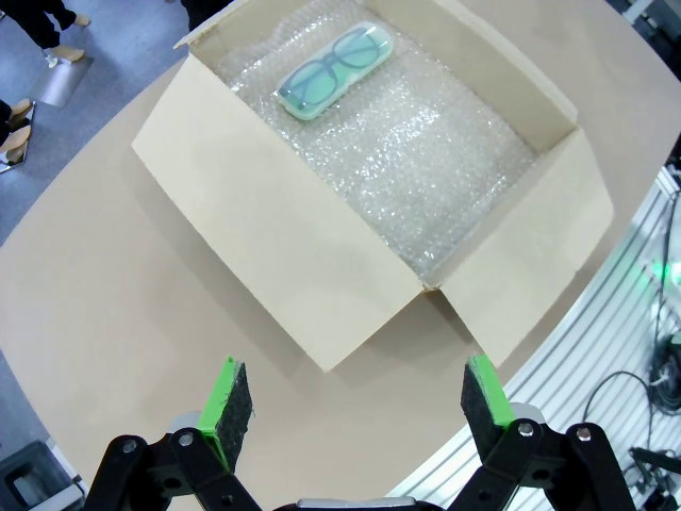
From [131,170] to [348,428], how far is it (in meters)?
0.409

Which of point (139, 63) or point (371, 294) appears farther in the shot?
point (139, 63)

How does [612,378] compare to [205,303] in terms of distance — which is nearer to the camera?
[205,303]

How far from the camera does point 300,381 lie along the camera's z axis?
40.7cm

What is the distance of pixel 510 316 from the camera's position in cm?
34.5

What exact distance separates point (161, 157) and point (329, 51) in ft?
0.757

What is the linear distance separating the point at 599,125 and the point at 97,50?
2077 millimetres

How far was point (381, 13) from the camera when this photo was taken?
0.450 meters

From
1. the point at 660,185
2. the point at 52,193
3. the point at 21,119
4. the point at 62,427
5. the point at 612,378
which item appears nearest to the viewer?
the point at 62,427

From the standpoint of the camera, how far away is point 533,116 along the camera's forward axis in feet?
1.298

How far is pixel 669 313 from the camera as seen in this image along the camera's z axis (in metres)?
0.574

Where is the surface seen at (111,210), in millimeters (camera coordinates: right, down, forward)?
(-290, -65, 428)

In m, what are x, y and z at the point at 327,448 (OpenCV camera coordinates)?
(-0.014, 0.208, 0.395)

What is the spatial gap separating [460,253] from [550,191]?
0.368 feet

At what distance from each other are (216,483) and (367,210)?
1.187 ft

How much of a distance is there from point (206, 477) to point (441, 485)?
0.557m

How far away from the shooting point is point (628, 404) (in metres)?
0.547

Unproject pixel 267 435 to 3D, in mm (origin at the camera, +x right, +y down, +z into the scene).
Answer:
(-81, 194, 396)

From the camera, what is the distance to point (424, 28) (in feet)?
1.373

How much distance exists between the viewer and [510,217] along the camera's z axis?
323mm

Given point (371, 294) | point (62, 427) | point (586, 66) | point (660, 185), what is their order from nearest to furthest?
1. point (371, 294)
2. point (62, 427)
3. point (586, 66)
4. point (660, 185)

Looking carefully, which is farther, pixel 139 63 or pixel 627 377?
pixel 139 63

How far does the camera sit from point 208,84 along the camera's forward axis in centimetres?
35.2
